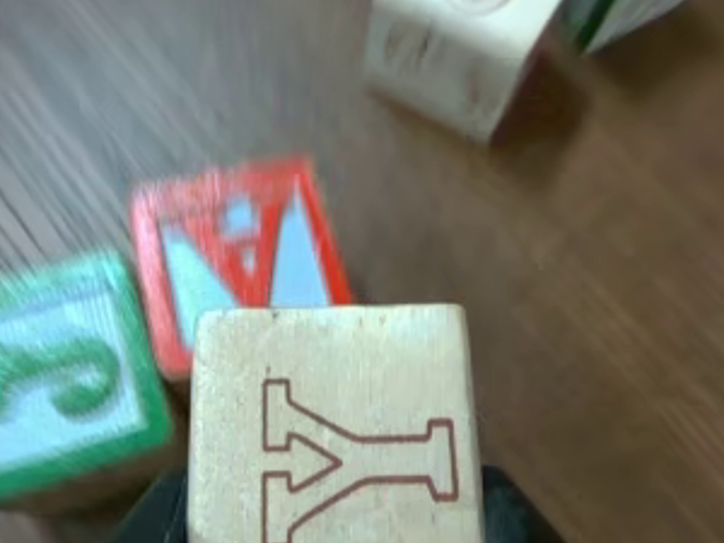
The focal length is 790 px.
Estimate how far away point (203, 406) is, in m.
0.085
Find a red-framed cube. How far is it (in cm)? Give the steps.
Position in the image: (235, 237)
Endpoints: (142, 290), (329, 232)
Span in pixels = sqrt((329 - 142)^2 + (290 - 232)^2) = 196 px
Physical span ≈ 3.0 cm
Distance = focal length * physical span / span in pixels = 790 * 3.0 / 196 = 12.1 cm
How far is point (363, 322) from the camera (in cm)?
8.9
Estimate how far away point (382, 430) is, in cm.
8.5
